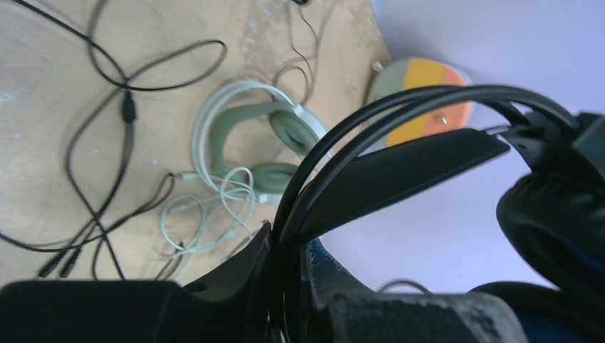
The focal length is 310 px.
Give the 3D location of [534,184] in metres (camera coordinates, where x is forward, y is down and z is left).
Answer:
(0.154, 0.005, -0.116)

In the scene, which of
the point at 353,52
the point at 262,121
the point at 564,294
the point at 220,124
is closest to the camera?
the point at 564,294

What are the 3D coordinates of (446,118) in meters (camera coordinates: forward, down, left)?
(0.727, -0.133, -0.333)

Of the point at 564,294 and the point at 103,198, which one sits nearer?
the point at 564,294

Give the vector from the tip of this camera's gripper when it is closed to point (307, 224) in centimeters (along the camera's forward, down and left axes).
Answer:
(-3.7, -0.7, -0.8)

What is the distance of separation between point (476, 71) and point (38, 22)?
2.861 feet

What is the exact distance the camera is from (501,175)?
808 mm

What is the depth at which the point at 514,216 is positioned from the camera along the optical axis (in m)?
0.164

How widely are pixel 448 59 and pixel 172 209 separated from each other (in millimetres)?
748

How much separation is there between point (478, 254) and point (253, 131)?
2.157 feet

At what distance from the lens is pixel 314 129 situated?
0.497 m

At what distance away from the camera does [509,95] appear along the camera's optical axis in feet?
0.378

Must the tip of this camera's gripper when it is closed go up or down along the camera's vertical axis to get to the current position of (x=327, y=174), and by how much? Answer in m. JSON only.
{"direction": "up", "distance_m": 0.025}

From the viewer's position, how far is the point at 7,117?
26.2 cm

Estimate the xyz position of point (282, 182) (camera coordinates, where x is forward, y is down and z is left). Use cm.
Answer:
(50.0, 1.3, 4.0)

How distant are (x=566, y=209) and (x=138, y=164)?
1.323 feet

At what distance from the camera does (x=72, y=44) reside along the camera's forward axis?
0.280 meters

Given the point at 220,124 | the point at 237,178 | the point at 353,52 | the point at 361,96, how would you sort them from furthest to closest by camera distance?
the point at 361,96 > the point at 353,52 > the point at 237,178 > the point at 220,124

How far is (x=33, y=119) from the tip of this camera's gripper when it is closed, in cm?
28.3

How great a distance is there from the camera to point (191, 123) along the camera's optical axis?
415 millimetres

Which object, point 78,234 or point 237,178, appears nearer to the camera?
point 78,234

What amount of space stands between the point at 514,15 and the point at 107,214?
755 millimetres

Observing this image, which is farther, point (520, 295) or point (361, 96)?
point (361, 96)

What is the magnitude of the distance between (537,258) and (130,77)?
0.389 metres

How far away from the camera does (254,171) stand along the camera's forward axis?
528 millimetres

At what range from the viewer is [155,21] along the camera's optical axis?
0.330 m

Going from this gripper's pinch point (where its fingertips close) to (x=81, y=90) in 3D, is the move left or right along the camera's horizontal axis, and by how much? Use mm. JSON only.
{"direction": "left", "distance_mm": 214}
